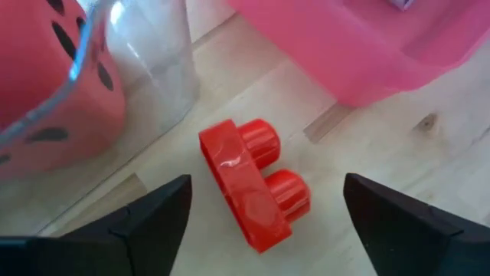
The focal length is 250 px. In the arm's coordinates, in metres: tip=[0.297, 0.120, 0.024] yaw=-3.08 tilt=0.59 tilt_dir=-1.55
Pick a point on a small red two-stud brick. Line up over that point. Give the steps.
Small red two-stud brick: pixel (254, 182)
Spot straight below the gripper: (268, 184)
Gap right in the image ≈ -0.007 m
Gap up in the image ≈ 0.001 m
Image right, in the arm's axes = (cos(yaw), sin(yaw)) = (cos(-3.08), sin(-3.08)) = (-0.998, -0.062)
Image up, in the arm's axes = (-sin(yaw), cos(yaw)) = (0.062, -0.998)
Move = gap right * image right + gap up * image up = -0.007 * (-0.998, -0.062) + 0.001 * (0.062, -0.998) = (0.007, -0.001) m
Target = tip + move = (0.297, 0.120) + (0.007, -0.001) = (0.304, 0.119) m
Distance to move = sqrt(0.007^2 + (-0.001)^2) = 0.007 m
Lined up already (within 0.02 m)? 0.007 < 0.02, so yes
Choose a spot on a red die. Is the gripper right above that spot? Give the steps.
Red die: pixel (53, 84)
Spot straight below the gripper: (268, 184)
Gap right in the image ≈ -0.080 m
Gap up in the image ≈ 0.034 m
Image right, in the arm's axes = (cos(yaw), sin(yaw)) = (cos(-3.08), sin(-3.08)) = (-0.998, -0.062)
Image up, in the arm's axes = (-sin(yaw), cos(yaw)) = (0.062, -0.998)
Move = gap right * image right + gap up * image up = -0.080 * (-0.998, -0.062) + 0.034 * (0.062, -0.998) = (0.082, -0.029) m
Target = tip + move = (0.297, 0.120) + (0.082, -0.029) = (0.379, 0.091) m
Distance to move = sqrt(0.082^2 + (-0.029)^2) = 0.087 m
Lined up (within 0.02 m)? 0.087 >= 0.02, so no
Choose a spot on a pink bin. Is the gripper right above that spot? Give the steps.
Pink bin: pixel (360, 46)
Spot straight below the gripper: (268, 184)
Gap right in the image ≈ 0.038 m
Gap up in the image ≈ 0.057 m
Image right, in the arm's axes = (cos(yaw), sin(yaw)) = (cos(-3.08), sin(-3.08)) = (-0.998, -0.062)
Image up, in the arm's axes = (-sin(yaw), cos(yaw)) = (0.062, -0.998)
Move = gap right * image right + gap up * image up = 0.038 * (-0.998, -0.062) + 0.057 * (0.062, -0.998) = (-0.034, -0.059) m
Target = tip + move = (0.297, 0.120) + (-0.034, -0.059) = (0.263, 0.061) m
Distance to move = sqrt((-0.034)^2 + (-0.059)^2) = 0.068 m
Lined up (within 0.02 m)? 0.068 >= 0.02, so no
